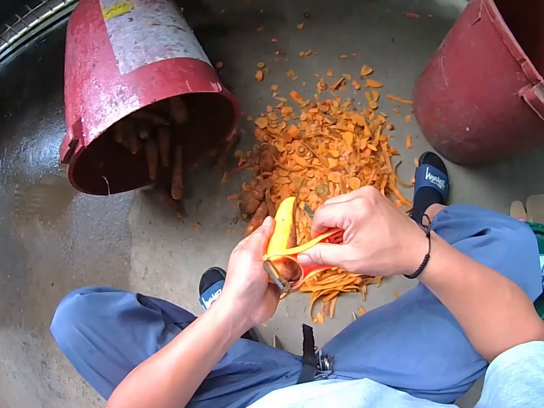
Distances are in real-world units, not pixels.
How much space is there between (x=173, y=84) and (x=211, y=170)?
1.214ft

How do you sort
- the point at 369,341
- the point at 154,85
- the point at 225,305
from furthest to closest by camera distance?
the point at 154,85 → the point at 369,341 → the point at 225,305

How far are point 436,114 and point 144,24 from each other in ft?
2.538

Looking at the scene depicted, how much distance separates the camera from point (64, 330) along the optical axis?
29.9 centimetres

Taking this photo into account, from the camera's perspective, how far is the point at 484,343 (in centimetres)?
25.4

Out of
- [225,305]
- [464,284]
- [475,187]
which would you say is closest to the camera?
[464,284]

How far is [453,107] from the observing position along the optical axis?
1.944ft

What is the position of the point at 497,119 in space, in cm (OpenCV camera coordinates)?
(48.2, -18.5, 47.1)

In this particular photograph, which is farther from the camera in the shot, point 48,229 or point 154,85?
point 48,229

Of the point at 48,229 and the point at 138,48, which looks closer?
the point at 138,48

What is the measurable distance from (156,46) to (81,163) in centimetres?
43.7

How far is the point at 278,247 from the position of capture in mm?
344

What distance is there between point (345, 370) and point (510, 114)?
57.5 cm

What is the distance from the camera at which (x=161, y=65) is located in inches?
20.02

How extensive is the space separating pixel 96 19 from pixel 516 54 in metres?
0.886

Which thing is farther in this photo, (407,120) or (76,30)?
(407,120)

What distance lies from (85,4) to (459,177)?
3.954 ft

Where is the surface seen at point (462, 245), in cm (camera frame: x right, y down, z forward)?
(28.1, 6.1, 36.2)

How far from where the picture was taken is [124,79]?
0.485m

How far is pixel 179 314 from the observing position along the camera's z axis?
481mm

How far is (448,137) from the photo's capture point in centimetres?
69.3

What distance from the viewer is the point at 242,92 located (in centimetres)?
87.8

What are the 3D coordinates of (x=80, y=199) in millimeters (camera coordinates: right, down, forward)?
(-678, -17, 871)
